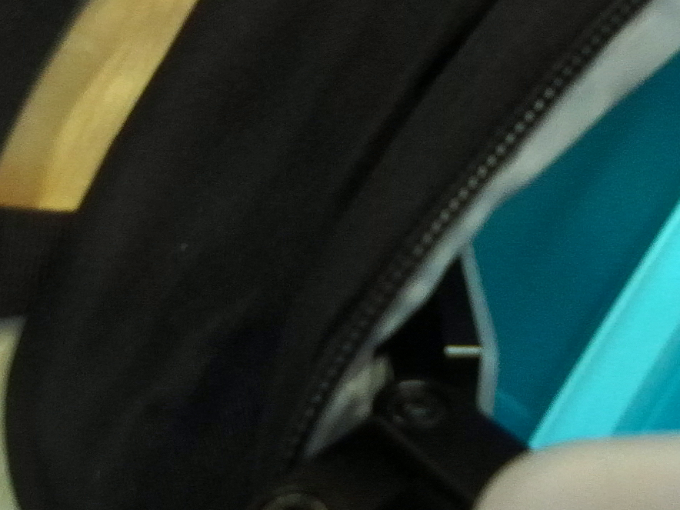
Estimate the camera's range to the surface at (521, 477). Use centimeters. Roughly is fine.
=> Maybe 9 centimeters.
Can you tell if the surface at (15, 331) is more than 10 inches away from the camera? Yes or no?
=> no
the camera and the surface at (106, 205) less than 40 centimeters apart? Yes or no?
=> yes
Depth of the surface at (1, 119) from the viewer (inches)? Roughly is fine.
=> Close to 6 inches.
